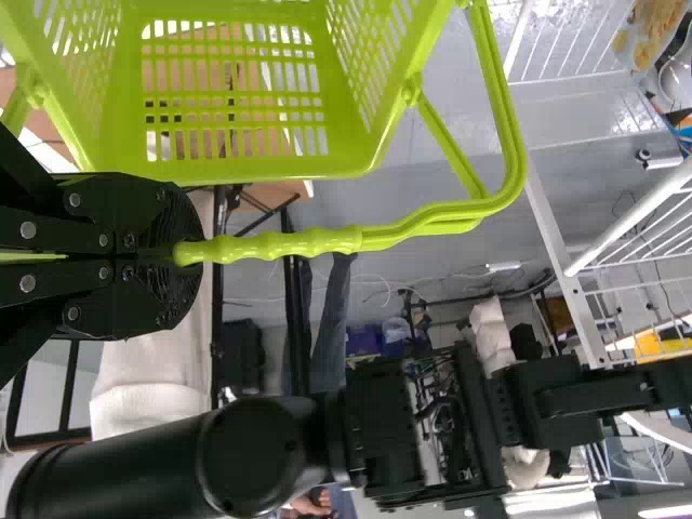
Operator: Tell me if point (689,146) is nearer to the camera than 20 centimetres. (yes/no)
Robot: No.
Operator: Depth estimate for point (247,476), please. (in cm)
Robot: Approximately 28.1 centimetres.
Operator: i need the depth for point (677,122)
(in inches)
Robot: 18.5 inches from the camera.
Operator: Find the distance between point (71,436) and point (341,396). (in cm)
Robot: Straight line: 180.4 centimetres.
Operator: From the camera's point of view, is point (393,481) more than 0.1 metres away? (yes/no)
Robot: Yes.
